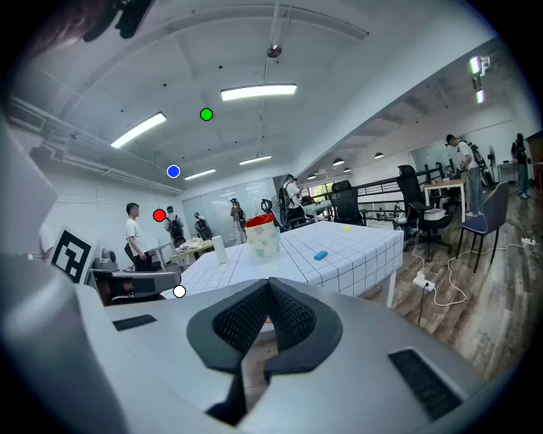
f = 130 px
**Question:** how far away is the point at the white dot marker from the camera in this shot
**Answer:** About 48 cm.

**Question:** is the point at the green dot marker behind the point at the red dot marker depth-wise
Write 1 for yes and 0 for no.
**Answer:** 0

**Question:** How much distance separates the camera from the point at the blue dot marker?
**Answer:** About 466 cm.

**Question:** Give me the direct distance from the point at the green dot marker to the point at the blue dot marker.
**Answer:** About 327 cm.

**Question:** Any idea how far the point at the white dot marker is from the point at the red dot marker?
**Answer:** About 475 cm.

